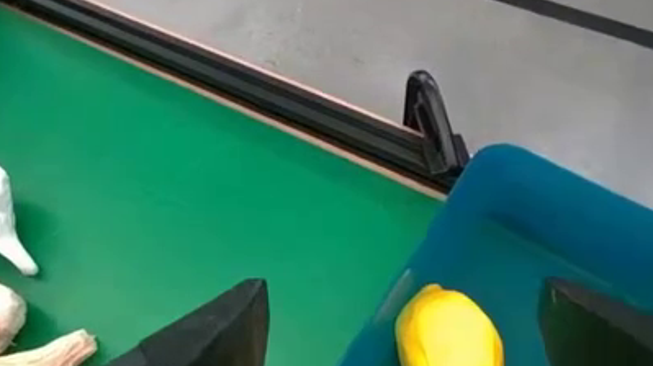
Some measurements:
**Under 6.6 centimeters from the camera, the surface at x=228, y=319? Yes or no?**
no

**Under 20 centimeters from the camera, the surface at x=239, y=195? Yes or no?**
no

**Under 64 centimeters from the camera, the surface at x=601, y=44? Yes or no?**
no

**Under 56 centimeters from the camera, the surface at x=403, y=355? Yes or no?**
yes

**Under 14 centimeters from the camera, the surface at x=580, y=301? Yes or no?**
yes

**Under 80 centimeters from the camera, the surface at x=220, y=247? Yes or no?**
yes

